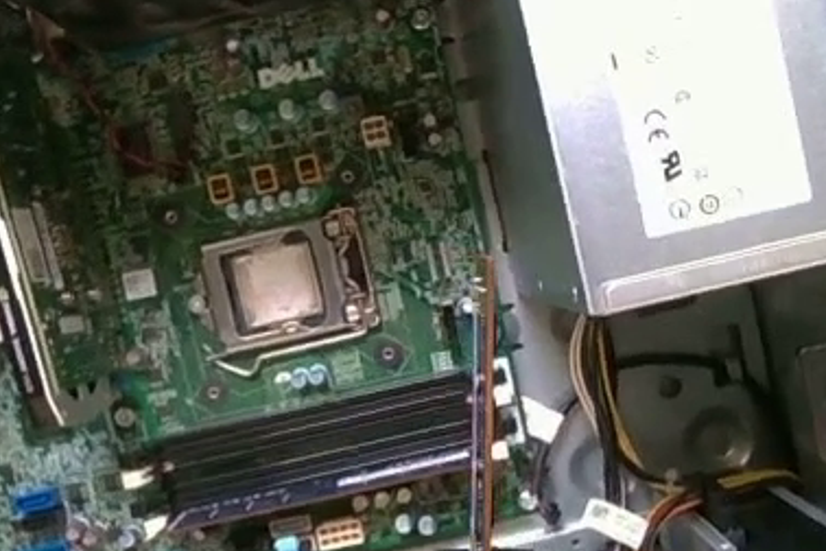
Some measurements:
- the processor socket width (real): 66 millimeters.
- camera range to the processor socket: 355 millimeters.
